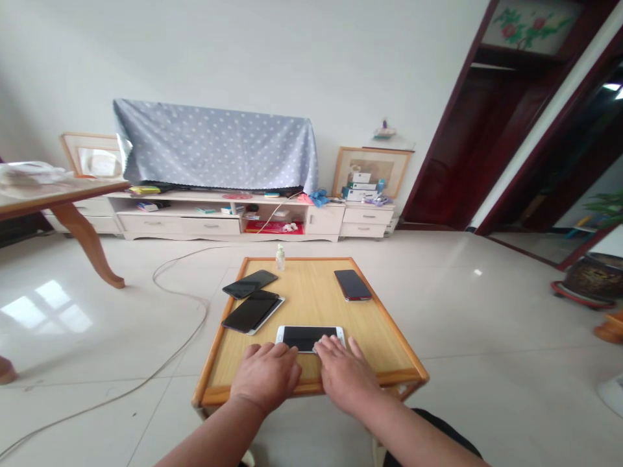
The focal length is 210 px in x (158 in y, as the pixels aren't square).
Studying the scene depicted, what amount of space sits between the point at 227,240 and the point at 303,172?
3.406 feet

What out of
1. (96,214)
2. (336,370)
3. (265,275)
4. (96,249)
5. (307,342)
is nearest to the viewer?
(336,370)

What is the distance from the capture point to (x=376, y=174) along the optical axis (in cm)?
208.0

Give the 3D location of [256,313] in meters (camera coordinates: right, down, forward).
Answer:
(-0.139, 0.266, 0.512)

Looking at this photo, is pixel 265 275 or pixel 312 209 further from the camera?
pixel 312 209

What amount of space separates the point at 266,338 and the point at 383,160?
209.7cm

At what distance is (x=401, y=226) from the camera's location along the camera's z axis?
7.712 ft

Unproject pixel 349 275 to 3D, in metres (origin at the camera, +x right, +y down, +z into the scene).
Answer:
(0.126, 0.186, 0.672)

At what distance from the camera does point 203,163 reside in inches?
66.53

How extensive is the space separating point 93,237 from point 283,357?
4.219ft

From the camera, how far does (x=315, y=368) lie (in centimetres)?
39.9

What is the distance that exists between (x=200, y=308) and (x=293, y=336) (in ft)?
2.683

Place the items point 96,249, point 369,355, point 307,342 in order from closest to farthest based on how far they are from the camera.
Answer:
point 369,355 < point 307,342 < point 96,249

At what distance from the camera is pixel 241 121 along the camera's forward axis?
1.507m

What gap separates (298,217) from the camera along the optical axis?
2.158m

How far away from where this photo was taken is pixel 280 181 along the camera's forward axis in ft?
5.854

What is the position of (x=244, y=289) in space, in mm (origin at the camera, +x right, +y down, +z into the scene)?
(-198, 224, 609)

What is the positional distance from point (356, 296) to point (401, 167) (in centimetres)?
201.6

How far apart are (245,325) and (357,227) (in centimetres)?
165.2

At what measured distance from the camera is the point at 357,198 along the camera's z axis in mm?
1858

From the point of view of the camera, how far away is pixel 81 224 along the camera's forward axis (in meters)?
1.001

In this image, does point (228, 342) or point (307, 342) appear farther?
point (307, 342)
